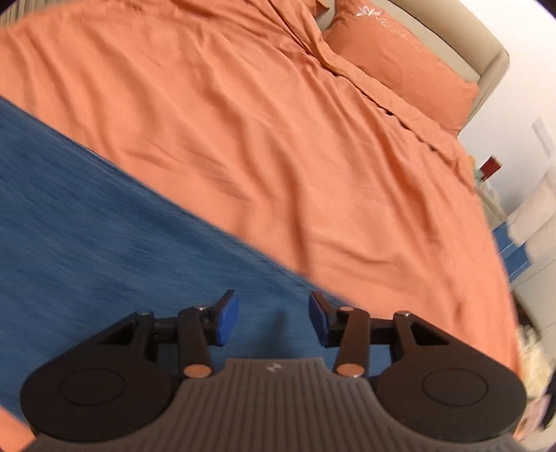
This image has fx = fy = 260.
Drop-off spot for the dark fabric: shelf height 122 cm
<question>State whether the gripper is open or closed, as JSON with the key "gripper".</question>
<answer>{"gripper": "open"}</answer>
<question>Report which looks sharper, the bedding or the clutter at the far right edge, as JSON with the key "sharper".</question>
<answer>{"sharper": "bedding"}</answer>
<question>depth of the spot at pixel (x=104, y=216)
No need to be exact.</question>
<answer>It's roughly 18 cm from the lens.</answer>
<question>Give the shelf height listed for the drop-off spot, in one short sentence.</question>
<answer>The shelf height is 122 cm.</answer>
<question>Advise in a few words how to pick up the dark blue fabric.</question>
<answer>Pinch a fold and lift gently.</answer>
